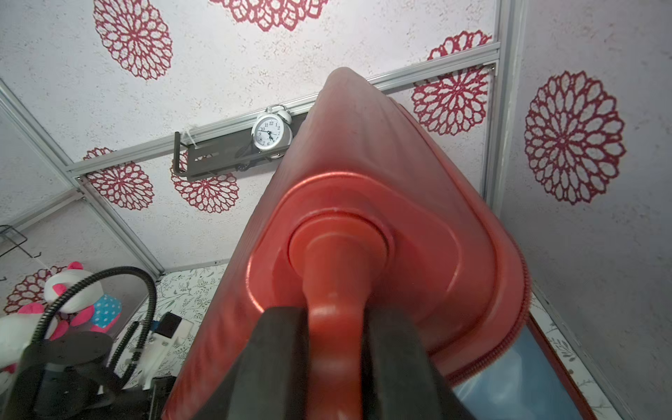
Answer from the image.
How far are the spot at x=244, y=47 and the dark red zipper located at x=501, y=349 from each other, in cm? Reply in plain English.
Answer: My estimate is 65.5 cm.
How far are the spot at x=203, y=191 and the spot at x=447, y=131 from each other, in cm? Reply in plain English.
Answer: My estimate is 73.1 cm.
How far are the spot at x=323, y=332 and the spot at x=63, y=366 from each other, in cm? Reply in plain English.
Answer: My estimate is 34.6 cm.
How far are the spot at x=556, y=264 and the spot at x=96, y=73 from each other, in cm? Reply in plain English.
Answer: My estimate is 112.8 cm.
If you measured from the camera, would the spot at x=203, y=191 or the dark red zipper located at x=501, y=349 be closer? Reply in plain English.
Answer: The dark red zipper located at x=501, y=349, it seems.
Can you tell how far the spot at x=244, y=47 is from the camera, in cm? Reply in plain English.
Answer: The camera is 54.1 cm from the spot at x=244, y=47.
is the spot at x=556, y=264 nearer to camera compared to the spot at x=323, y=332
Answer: No.
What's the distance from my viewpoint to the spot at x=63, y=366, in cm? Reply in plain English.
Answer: Depth: 24.2 cm.
